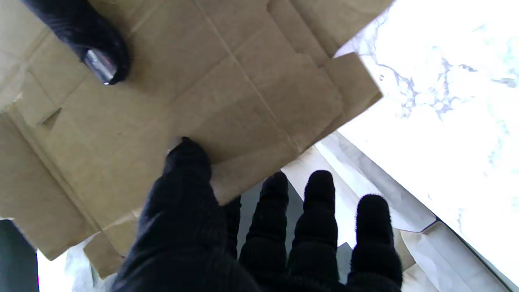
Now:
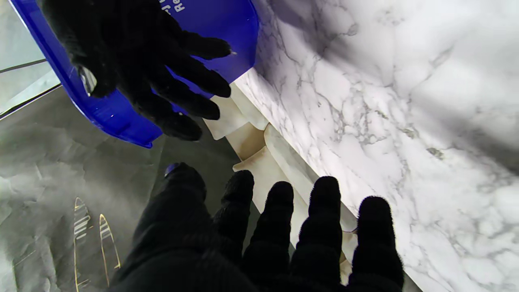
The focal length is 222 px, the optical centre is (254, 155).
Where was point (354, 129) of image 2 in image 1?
[429, 96]
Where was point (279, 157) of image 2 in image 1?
[329, 153]
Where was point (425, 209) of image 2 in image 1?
out of view
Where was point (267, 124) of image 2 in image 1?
hidden
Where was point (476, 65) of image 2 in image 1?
out of view
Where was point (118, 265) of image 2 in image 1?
hidden
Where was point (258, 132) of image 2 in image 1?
hidden
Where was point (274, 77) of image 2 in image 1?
hidden
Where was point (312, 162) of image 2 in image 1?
[371, 150]
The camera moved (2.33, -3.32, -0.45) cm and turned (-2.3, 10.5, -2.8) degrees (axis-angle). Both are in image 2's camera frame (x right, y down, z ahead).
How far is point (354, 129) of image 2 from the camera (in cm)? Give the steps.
Same point in image 1: (429, 96)
Lens distortion: small
With the camera's turn undone = (429, 96) rotated by (2.3, -10.5, 2.8) degrees = (375, 101)
Shift in y = 101 − 129 = -28 px
Pixels from centre = 101 − 155 = -54 px
Depth = (focal length × move down − pixels from centre × move ahead) / shift = (222 × (-3.32) − (-54) × (-0.45)) / (-28) = (-737.04 − 24.3) / (-28) = -761.34 / (-28) = 27.2 cm
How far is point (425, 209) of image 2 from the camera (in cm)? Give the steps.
Same point in image 1: out of view, so can't triangulate
Estimated depth ≈ 23.7 cm
